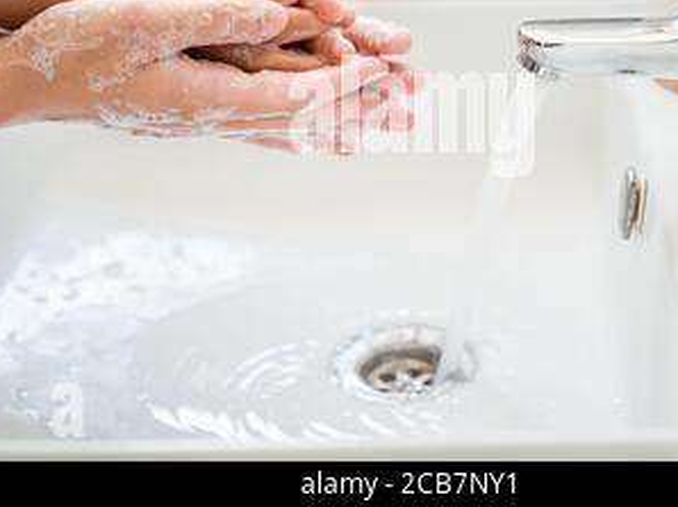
(1) In the real world, how long is the drain strainer at pixel [397, 362]? I need it in inches.
Solution: 2.6 in
(2) What is the depth value of the faucet spout at pixel [615, 46]? I need it in inches.
Solution: 34.2 in
